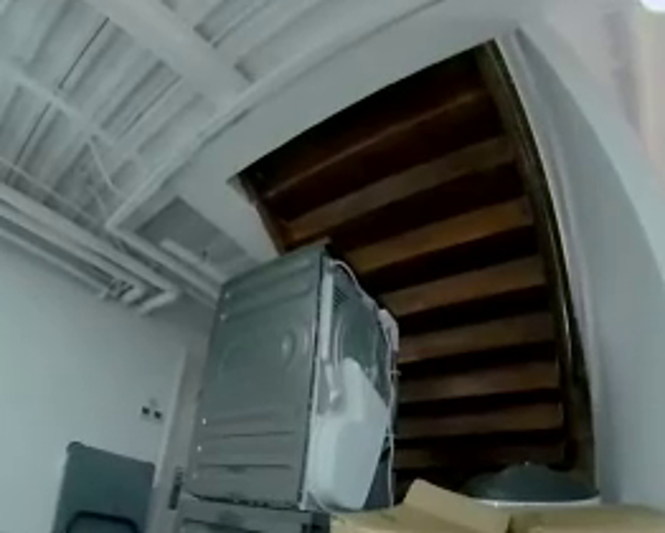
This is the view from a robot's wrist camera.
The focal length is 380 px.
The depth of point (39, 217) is 197 centimetres.
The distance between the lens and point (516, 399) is 228 centimetres.
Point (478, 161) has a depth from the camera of 183 centimetres.
